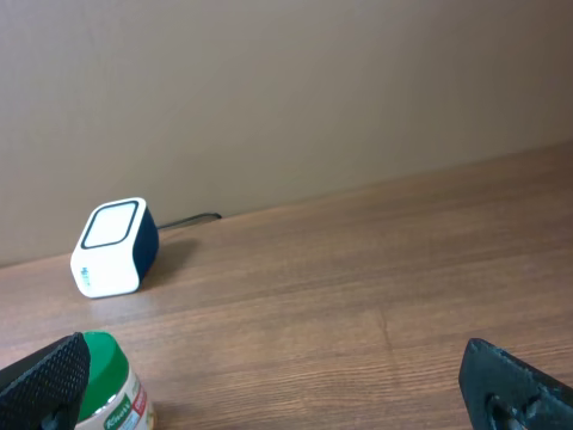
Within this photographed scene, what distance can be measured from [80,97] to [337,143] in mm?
390

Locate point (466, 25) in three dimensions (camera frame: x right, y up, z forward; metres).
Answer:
(0.248, 0.262, 0.537)

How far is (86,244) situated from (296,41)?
0.398m

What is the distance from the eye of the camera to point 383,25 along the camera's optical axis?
532 millimetres

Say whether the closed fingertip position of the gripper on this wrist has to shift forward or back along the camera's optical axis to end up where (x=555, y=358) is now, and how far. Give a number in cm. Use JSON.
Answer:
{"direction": "forward", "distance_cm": 19.3}

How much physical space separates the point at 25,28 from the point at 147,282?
386 millimetres

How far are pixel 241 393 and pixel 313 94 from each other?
417 millimetres

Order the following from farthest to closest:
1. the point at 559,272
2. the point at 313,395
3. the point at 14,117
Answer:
the point at 14,117
the point at 559,272
the point at 313,395

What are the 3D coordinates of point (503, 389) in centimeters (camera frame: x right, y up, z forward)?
(4.4, -3.5, 7.9)

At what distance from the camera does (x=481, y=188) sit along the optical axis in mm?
548

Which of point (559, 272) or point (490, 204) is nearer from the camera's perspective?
point (559, 272)

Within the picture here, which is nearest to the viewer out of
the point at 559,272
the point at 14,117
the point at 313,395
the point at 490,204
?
the point at 313,395

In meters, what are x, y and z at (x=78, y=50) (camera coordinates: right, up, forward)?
(-0.292, 0.230, 0.529)

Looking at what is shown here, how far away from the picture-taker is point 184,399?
0.328m

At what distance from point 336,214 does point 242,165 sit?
16.7 centimetres

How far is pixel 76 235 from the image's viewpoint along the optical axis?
66.1 cm

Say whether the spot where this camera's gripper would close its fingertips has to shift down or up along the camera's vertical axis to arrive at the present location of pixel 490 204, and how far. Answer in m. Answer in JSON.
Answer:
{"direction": "up", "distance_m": 0.048}

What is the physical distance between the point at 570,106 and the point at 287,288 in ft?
1.706

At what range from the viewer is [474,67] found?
1.846 feet

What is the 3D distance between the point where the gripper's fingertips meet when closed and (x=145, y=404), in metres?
0.248

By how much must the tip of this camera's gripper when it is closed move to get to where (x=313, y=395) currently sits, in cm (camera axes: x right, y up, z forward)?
(2.4, -10.7, 20.9)

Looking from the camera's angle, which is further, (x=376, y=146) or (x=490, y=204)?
(x=376, y=146)

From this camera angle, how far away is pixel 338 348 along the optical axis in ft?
1.124

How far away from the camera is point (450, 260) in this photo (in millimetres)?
418

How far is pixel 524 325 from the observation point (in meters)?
0.321

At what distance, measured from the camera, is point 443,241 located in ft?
1.485

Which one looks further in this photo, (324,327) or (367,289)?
(367,289)
